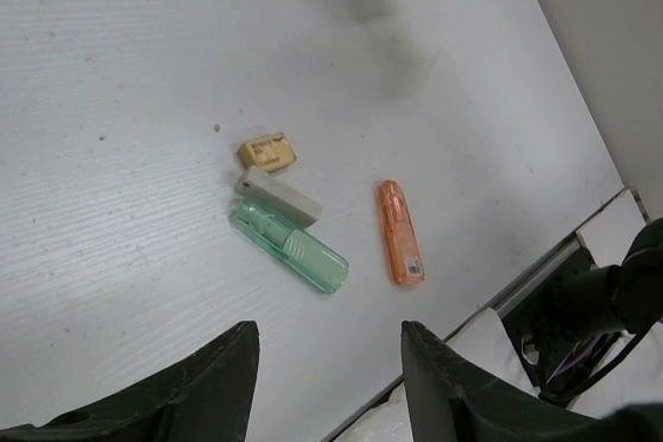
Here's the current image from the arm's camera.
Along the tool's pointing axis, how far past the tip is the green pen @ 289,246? approximately 12.0 centimeters
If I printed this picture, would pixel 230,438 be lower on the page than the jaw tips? yes
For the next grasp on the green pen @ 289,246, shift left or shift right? left
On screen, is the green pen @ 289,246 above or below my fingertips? above
